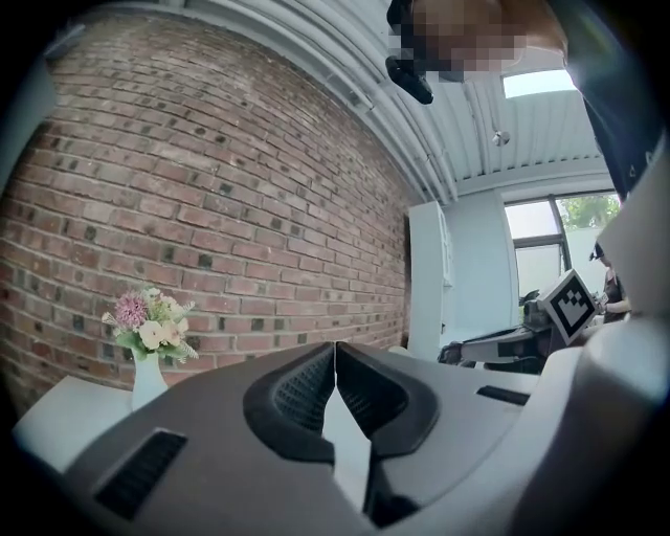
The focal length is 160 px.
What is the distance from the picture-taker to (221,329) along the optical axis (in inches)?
16.01

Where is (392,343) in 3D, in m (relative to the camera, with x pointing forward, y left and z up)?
(1.110, -0.451, -0.608)

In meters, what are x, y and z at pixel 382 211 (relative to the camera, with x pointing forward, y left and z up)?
(1.140, -0.372, 0.406)

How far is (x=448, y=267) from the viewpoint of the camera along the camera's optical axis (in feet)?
4.217

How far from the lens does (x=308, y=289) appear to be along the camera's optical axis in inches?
25.20

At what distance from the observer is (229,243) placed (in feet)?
1.466

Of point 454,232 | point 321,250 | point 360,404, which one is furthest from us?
point 454,232

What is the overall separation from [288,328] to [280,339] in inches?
2.08

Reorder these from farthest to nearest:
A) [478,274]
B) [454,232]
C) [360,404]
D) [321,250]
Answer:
[454,232], [478,274], [321,250], [360,404]

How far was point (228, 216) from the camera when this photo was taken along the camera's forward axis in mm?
446

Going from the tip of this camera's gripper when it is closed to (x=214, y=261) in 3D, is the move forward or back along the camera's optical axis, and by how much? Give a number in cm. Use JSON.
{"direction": "forward", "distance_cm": 30.2}

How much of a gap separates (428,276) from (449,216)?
1707 millimetres

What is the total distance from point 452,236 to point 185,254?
2.858 m

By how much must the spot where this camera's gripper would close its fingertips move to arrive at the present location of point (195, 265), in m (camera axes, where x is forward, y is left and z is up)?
(0.263, 0.408, 0.053)

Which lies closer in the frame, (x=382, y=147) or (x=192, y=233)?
(x=192, y=233)

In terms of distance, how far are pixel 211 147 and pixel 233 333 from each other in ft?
2.096

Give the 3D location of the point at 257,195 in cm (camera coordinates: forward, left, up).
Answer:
(51.4, 27.7, 25.4)

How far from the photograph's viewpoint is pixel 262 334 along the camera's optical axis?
494mm

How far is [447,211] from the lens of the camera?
217.4 cm

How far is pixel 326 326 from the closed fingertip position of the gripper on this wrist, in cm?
62.2

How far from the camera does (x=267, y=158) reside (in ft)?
1.777

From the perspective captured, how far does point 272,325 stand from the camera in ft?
1.716

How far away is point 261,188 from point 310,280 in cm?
40.6

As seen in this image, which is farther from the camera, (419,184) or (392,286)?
(419,184)

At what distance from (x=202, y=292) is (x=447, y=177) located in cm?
246.1

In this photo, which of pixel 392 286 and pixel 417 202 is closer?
pixel 392 286

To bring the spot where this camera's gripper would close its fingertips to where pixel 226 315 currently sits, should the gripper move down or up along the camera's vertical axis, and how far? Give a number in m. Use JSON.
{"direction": "down", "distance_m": 0.102}
